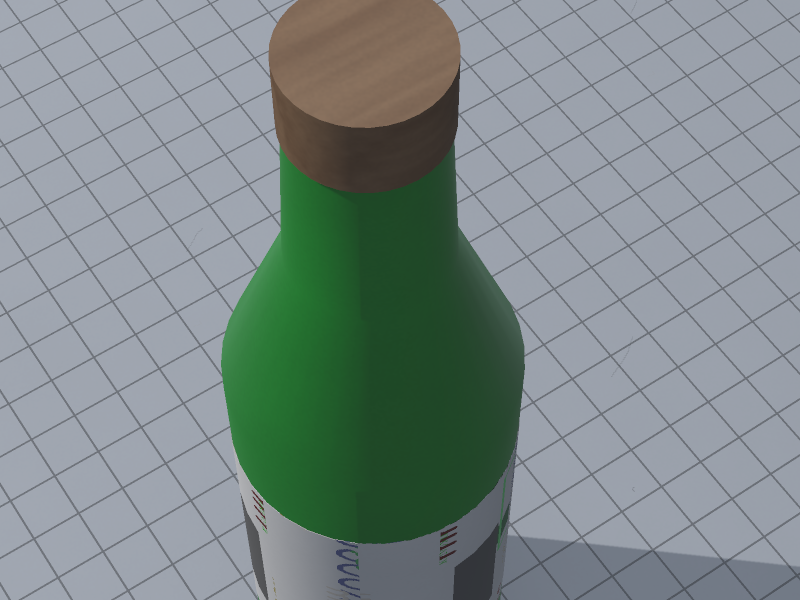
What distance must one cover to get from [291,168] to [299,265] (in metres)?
0.025

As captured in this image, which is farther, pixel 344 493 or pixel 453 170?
pixel 344 493

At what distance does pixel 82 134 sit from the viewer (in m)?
0.576

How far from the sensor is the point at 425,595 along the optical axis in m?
0.403

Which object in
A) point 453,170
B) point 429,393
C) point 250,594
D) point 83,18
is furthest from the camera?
point 83,18

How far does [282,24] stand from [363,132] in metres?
0.024

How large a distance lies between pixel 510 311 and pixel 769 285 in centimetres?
19.4

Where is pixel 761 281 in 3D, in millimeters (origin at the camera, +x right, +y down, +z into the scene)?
(104, -5, 547)

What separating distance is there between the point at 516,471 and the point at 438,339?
18.0cm

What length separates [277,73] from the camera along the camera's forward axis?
0.293 metres

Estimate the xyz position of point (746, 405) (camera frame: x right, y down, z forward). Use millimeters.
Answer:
(96, 29, 525)

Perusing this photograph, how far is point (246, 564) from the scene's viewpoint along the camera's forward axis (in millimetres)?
500

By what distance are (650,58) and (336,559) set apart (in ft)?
0.850

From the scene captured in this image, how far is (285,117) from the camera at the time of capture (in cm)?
29.5

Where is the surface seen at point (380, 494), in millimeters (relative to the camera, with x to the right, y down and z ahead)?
(-4, 37, 359)

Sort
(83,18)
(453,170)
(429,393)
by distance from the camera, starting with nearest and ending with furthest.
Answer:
1. (453,170)
2. (429,393)
3. (83,18)

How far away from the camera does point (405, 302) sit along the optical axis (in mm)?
330

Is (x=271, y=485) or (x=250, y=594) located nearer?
(x=271, y=485)

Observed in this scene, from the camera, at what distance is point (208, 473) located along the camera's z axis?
1.687 feet

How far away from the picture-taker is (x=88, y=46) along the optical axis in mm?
594

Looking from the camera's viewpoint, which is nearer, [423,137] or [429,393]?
[423,137]

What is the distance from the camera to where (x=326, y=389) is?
34.4cm

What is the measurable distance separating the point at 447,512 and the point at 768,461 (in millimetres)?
168
